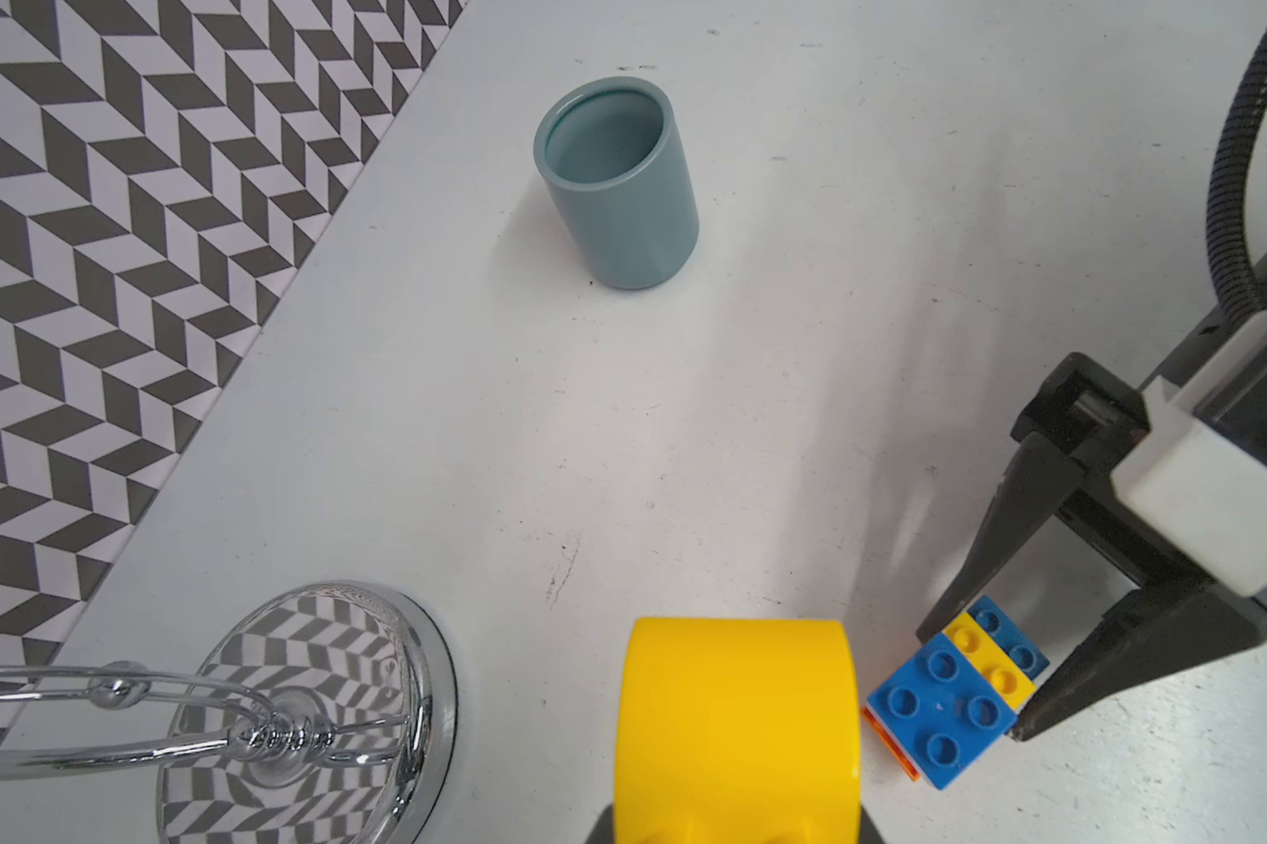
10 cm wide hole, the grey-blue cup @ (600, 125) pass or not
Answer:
yes
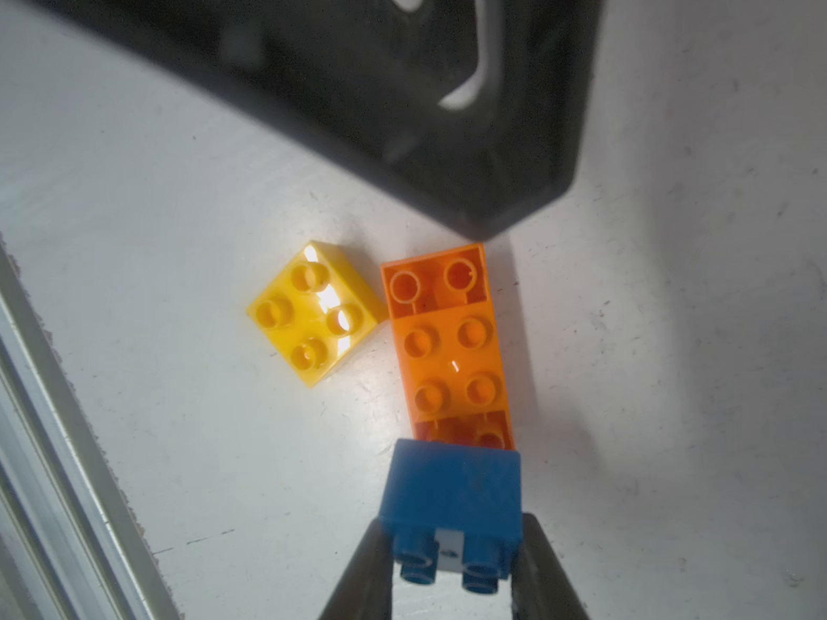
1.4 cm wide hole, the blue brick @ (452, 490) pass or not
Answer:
no
